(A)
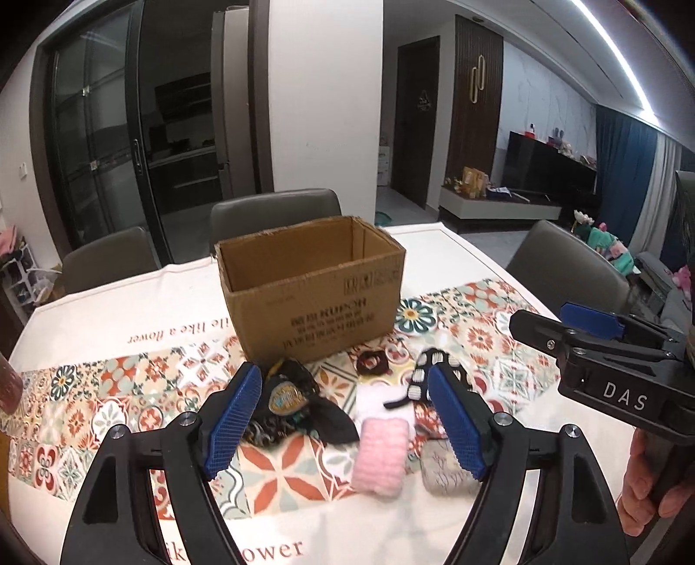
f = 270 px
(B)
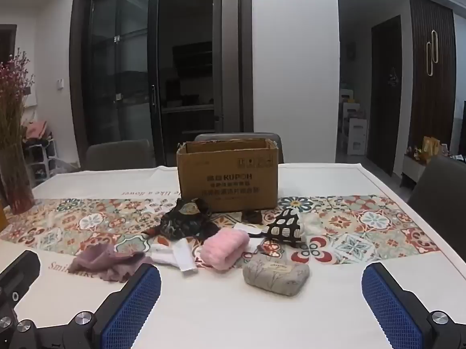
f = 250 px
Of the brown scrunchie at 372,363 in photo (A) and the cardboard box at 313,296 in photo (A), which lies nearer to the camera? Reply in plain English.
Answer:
For the brown scrunchie at 372,363 in photo (A) versus the cardboard box at 313,296 in photo (A), closer to the camera is the cardboard box.
